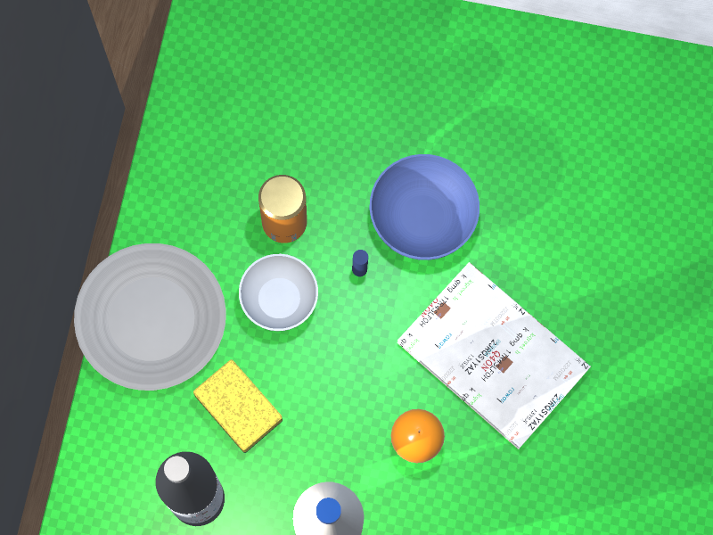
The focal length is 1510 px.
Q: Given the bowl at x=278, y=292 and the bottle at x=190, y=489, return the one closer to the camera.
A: bottle
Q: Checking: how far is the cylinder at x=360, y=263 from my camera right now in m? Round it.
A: 2.1
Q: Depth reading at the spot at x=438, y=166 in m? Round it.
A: 2.2
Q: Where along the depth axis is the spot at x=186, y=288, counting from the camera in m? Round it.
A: 2.2
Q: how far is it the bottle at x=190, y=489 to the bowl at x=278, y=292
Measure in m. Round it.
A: 0.4
